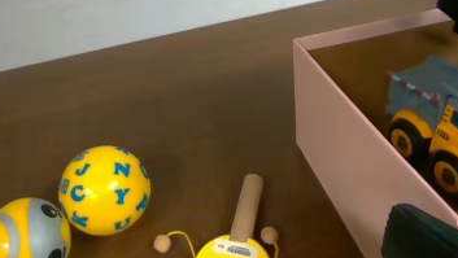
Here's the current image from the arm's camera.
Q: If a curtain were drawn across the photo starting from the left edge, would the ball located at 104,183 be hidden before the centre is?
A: yes
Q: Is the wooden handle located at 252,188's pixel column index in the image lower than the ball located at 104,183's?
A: no
